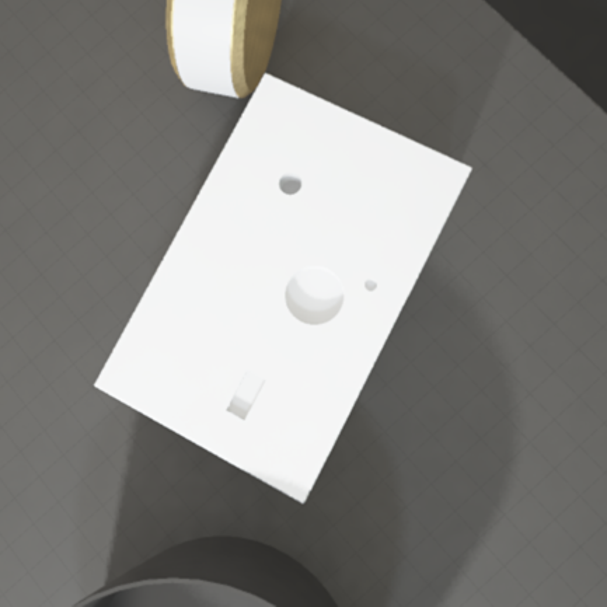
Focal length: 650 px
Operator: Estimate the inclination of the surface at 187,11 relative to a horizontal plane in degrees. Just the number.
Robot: 38
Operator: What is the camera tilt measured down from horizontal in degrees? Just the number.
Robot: 83
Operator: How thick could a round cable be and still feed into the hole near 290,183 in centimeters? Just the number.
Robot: 1.0
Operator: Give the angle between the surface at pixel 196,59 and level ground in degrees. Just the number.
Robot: 67
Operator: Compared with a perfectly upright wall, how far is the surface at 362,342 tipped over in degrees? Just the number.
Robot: 90
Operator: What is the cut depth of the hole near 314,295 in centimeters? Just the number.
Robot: 0.7
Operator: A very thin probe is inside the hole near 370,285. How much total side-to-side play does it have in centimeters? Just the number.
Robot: 0.5
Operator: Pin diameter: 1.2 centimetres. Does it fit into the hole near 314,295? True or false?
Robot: true
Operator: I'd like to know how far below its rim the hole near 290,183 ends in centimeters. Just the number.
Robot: 1.2
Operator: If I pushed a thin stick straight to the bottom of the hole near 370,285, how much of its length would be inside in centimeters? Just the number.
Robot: 0.3
